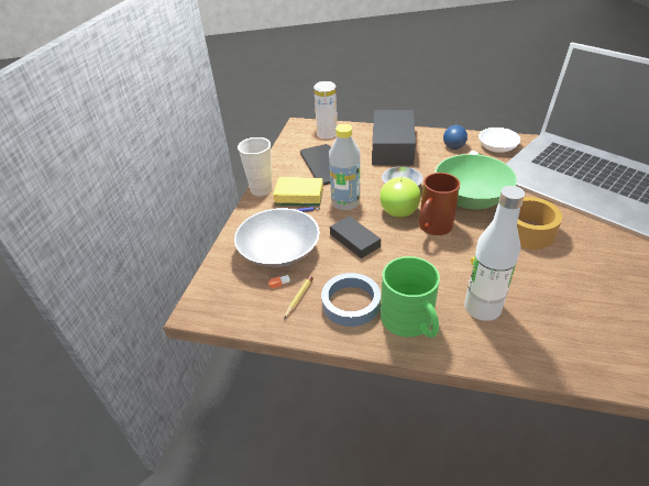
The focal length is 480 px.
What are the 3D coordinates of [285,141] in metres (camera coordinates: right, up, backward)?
(-0.099, 0.259, -1.231)

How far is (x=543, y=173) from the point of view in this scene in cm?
105.0

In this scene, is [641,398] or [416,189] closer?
[641,398]

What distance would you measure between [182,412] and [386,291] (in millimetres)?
912

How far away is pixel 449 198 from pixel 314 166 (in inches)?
14.35

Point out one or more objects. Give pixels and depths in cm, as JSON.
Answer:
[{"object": "box", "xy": [393, 137], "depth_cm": 110.1}, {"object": "mug", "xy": [439, 203], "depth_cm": 88.3}, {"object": "bowl", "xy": [479, 179], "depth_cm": 104.0}]

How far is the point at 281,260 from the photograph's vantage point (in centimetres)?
89.6

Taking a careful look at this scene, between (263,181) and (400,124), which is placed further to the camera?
(400,124)

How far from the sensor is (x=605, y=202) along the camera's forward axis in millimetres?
963

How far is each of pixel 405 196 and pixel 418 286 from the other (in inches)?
8.40

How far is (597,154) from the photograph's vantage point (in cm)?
109.5

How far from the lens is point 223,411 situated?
137.0cm

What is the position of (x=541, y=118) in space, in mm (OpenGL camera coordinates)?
(1152, 662, -2554)

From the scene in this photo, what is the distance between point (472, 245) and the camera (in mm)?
905

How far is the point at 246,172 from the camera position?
1019mm

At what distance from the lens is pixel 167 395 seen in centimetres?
127.2

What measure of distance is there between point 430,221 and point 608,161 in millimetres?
480
